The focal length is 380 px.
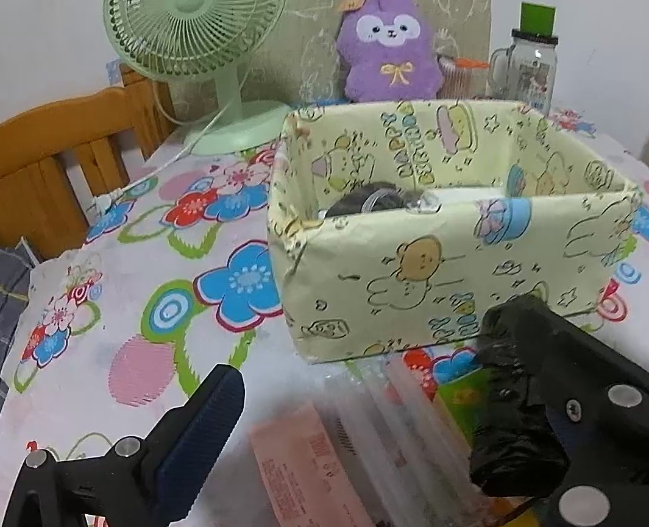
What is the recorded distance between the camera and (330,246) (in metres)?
0.145

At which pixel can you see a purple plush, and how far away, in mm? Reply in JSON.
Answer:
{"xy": [392, 50], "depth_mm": 442}

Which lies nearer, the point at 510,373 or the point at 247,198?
the point at 510,373

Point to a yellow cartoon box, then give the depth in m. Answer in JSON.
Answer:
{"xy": [450, 282], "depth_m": 0.167}

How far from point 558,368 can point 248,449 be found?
0.534ft

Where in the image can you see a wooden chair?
(23, 178)

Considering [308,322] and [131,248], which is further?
[131,248]

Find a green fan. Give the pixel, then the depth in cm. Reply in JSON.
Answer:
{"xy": [200, 8], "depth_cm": 31.3}

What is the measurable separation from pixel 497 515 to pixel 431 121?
10.38 inches

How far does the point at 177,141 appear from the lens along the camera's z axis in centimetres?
53.9

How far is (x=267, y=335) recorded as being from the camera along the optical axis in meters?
0.236

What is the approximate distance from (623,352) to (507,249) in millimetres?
124

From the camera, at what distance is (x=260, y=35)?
0.376 m

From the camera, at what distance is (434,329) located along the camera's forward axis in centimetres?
19.4

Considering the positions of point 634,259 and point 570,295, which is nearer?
point 570,295

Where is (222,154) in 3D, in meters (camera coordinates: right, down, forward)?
(-0.138, -0.141, 0.469)

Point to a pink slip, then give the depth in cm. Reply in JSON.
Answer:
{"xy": [315, 495], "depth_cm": 14.8}

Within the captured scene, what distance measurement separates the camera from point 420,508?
5.62 inches

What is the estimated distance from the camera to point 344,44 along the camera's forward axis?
47.1 cm

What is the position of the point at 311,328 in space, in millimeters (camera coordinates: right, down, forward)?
(-7, 32, 183)

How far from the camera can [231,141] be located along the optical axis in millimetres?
467

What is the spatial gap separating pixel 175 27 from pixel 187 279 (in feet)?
0.887
